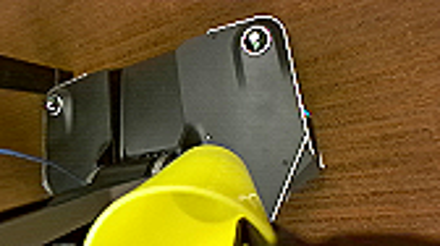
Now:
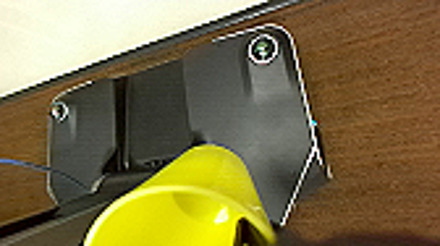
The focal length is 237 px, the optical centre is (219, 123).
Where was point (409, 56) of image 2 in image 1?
[401, 47]
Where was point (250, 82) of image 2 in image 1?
[242, 73]
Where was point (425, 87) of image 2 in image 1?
[416, 78]
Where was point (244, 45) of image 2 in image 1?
[237, 37]
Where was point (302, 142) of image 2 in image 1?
[294, 132]
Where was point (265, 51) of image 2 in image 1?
[258, 41]
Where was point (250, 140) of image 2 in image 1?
[243, 130]
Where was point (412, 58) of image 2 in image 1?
[404, 50]
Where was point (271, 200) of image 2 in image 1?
[264, 189]
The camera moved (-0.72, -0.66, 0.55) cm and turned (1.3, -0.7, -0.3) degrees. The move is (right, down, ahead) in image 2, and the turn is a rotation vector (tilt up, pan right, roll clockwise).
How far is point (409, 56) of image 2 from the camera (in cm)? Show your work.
Same point in image 1: (401, 47)
Lens distortion: small
With the camera's turn undone = (401, 47) rotated by (-1.3, 0.7, 0.3) degrees = (405, 53)
Parallax in x = 405 - 409 = -4 px, too small to triangulate
Depth by eye ~ 59.5 cm
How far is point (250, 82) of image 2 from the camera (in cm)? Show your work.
Same point in image 1: (242, 73)
Lens distortion: small
With the camera's turn undone = (242, 73) rotated by (-1.3, 0.7, 0.3) degrees = (245, 79)
Parallax in x = 245 - 250 = -5 px, too small to triangulate
Depth by eye ~ 44.9 cm
